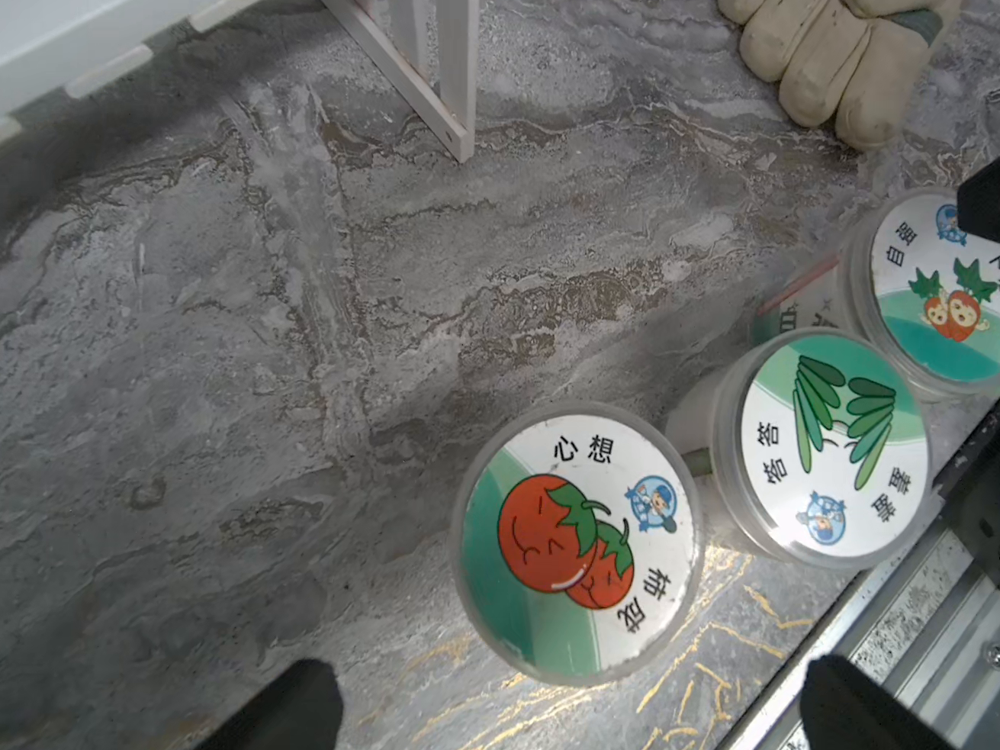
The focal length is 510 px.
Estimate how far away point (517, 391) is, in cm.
25.5
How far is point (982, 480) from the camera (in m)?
0.283
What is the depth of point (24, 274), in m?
0.223
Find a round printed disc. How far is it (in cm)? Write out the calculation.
Pixel: (580, 540)
Edge pixels: (459, 543), (699, 552)
Size in pixels = √((699 − 459)² + (552 − 543)²) = 240 px
Physical size ≈ 7.6 cm
Distance from the camera = focal length × physical size / size in pixels = 510 × 7.6 / 240 = 16.1 cm
